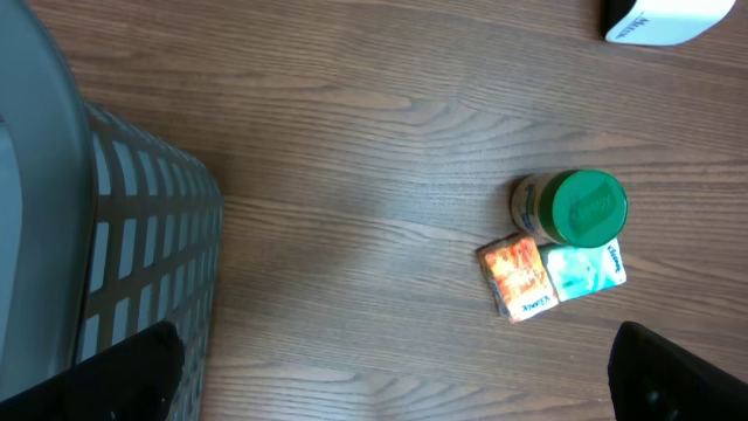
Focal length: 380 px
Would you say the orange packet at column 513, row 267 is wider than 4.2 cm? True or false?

true

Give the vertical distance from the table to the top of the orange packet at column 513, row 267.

3.3 cm

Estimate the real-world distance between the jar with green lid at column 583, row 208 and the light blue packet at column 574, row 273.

9.0 cm

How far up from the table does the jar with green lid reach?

8.5 cm

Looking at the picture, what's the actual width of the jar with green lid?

5.9 cm

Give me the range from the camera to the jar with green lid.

30.9 cm

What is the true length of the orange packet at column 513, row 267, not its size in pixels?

7.8 cm

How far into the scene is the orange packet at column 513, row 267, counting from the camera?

36.3 cm

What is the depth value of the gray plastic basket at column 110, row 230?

14.8 cm

